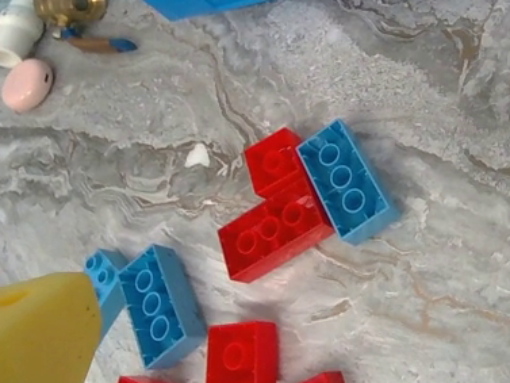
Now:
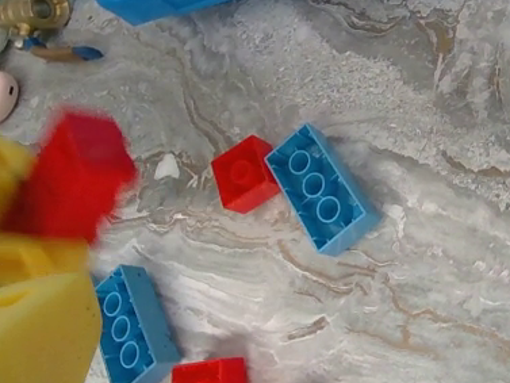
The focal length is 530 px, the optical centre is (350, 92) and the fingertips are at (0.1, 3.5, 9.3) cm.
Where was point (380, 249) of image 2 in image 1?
[403, 239]
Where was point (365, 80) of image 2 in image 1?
[393, 81]
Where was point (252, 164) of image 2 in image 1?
[283, 154]
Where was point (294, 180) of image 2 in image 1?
[323, 171]
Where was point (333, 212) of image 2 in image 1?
[358, 203]
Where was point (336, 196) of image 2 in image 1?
[361, 189]
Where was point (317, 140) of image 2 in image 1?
[347, 134]
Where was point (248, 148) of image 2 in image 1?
[280, 139]
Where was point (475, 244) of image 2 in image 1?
[494, 236]
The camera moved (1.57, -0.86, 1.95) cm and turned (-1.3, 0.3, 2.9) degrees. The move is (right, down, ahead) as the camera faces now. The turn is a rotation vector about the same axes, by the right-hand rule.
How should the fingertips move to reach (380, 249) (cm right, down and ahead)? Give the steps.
Same point in image 1: (403, 239)
Lens distortion: small
With the camera's turn undone = (403, 239) rotated by (1.3, -0.3, -2.9) degrees = (407, 223)
Disparity in x = 407 − 380 = 27 px
Pixels from centre = 407 − 350 = 57 px
Depth = (focal length × move right − pixels from centre × move ahead) / disparity = (530 × 1.57 − 57 × 1.95) / 27 = (832.1 − 111.15) / 27 = 720.95 / 27 = 26.7 cm
Right of the camera = (x − centre x) × depth / focal length = (380 − 350) × 26.7 / 530 = 1.5 cm
Down from the camera = (y − centre y) × depth / focal length = (249 − 92) × 26.7 / 530 = 7.9 cm
From the fingertips = (right, down, depth) − fingertips = (1.5, 7.9, 26.7) − (0.1, 3.5, 9.3) = (1.4, 4.4, 17.4) cm
Between the fingers? no
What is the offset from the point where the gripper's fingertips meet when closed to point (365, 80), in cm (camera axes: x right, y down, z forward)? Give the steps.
Same point in image 1: (393, 81)
Lens distortion: small
With the camera's turn undone = (393, 81) rotated by (1.3, -0.3, -2.9) degrees = (389, 67)
Disparity in x = 389 − 365 = 24 px
Pixels from centre = 389 − 350 = 39 px
Depth = (focal length × move right − pixels from centre × move ahead) / disparity = (530 × 1.57 − 39 × 1.95) / 24 = (832.1 − 76.05) / 24 = 756.05 / 24 = 31.5 cm
Right of the camera = (x − centre x) × depth / focal length = (365 − 350) × 31.5 / 530 = 0.9 cm
Down from the camera = (y − centre y) × depth / focal length = (80 − 92) × 31.5 / 530 = -0.7 cm
From the fingertips = (right, down, depth) − fingertips = (0.9, -0.7, 31.5) − (0.1, 3.5, 9.3) = (0.8, -4.2, 22.2) cm
Between the fingers? no
